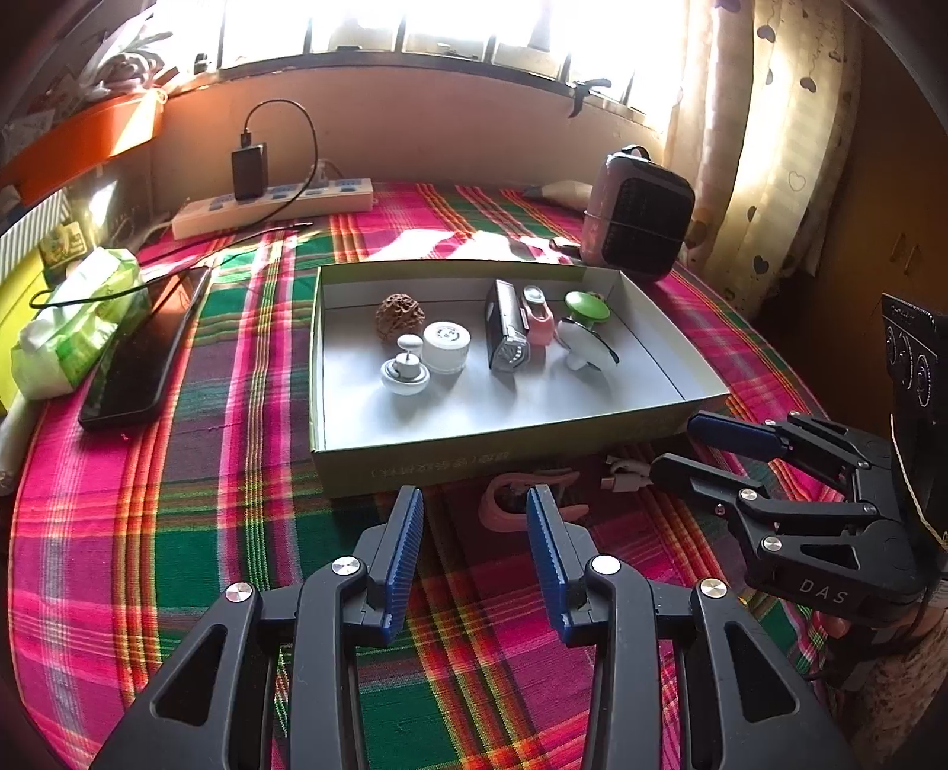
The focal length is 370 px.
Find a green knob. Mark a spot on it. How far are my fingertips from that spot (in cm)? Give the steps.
Where the fingertips would meet: pixel (473, 498), depth: about 13.1 cm
Green knob: pixel (587, 308), depth: about 23.4 cm
Forward = object depth - fingertip depth = 23.4 - 13.1 = 10.3 cm
Right of the fingertips: about 7.7 cm
Down from the fingertips: about -9.9 cm
Straight-line distance = sqrt(forward^2 + right^2 + down^2) = sqrt(10.3^2 + 7.7^2 + (-9.9)^2) = 16.2 cm
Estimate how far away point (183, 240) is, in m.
0.293
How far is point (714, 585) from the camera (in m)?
0.064
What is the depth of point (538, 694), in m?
0.107
